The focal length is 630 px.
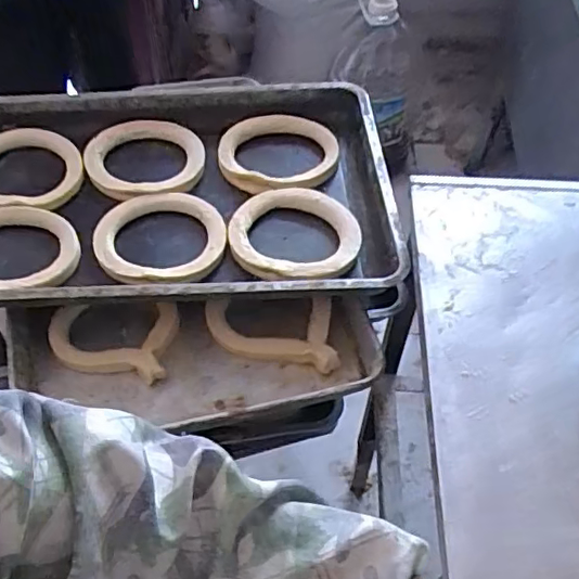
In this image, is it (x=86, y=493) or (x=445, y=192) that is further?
(x=445, y=192)

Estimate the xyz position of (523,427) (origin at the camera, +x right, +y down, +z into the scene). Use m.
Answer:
(0.207, 0.124, 0.571)

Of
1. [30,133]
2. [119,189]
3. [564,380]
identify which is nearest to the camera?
[564,380]

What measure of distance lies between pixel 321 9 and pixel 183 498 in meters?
2.65

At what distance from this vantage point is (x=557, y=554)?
1.607ft

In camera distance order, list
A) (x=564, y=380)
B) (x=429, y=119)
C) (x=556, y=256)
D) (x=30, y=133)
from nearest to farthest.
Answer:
(x=564, y=380), (x=556, y=256), (x=30, y=133), (x=429, y=119)

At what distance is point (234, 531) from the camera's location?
0.34m

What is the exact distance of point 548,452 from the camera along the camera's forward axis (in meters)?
0.55

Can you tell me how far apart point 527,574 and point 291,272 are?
41.4 centimetres

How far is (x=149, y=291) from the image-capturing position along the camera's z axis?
71.1 centimetres

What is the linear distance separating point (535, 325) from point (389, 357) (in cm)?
43.8

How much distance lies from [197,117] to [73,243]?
0.33 metres

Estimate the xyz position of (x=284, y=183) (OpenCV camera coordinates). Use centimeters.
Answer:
(-0.8, -14.8, 91.0)

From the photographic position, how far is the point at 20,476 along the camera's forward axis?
0.906 ft

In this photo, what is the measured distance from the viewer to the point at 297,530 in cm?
37.3

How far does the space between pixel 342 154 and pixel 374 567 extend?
71.1 cm

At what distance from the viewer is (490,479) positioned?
1.745 feet

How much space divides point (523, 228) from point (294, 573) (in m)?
0.54

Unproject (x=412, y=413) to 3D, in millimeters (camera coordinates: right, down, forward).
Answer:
(298, 303, 1540)

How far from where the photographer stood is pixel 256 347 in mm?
762

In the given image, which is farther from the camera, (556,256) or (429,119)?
(429,119)

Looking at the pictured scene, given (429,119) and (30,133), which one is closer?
(30,133)

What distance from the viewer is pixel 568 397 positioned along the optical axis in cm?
59.9
